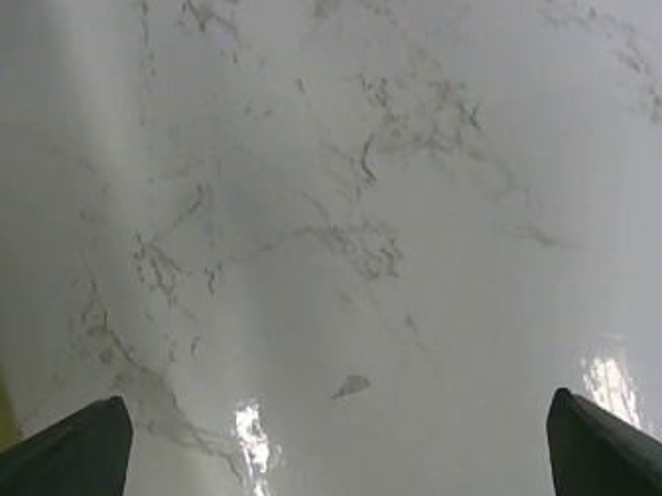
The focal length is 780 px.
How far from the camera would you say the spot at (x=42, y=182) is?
9.6 inches.
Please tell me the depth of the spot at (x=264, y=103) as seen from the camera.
9.6 inches.
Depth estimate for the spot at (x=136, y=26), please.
9.6 inches.
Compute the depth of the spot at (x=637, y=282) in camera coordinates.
9.6 inches.
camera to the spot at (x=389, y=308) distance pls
9.6 inches.
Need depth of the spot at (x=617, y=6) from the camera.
9.6 inches.
